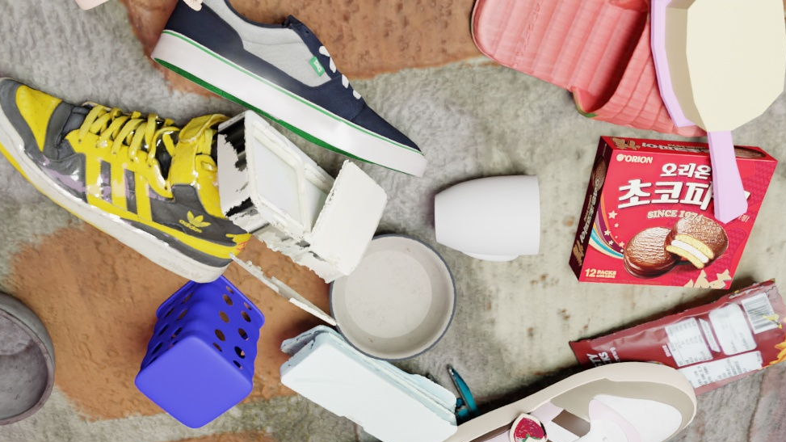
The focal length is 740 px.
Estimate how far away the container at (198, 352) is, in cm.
69.4
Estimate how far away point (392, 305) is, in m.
0.67
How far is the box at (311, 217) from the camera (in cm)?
57.9
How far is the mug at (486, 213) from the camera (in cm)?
68.2
